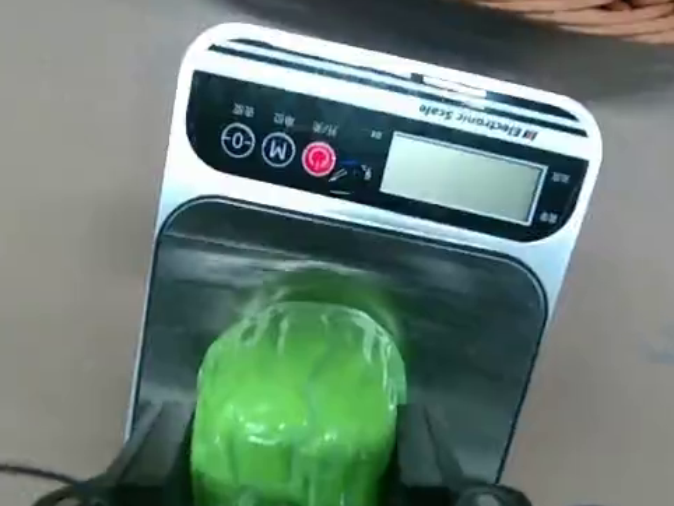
**Question:** Need depth of the apple near (295, 450) from the camera. Measure in cm.
**Answer:** 10.7 cm

**Question:** Estimate the distance between the camera and the point at (452, 266). Measure in cm.
**Answer:** 19.1 cm

**Question:** Estimate the distance between the camera and the point at (230, 30). Measure in cm.
**Answer:** 18.4 cm

**Question:** What's the distance to the point at (485, 280) from the camera position? Measure in cm.
**Answer:** 19.1 cm

**Question:** With the point at (340, 234) as zero, what's the depth of the point at (596, 496)? Measure in cm.
**Answer:** 4.2 cm

**Question:** Which would the camera see as farther away: the point at (490, 83) or the point at (574, 248)?
**Answer:** the point at (574, 248)

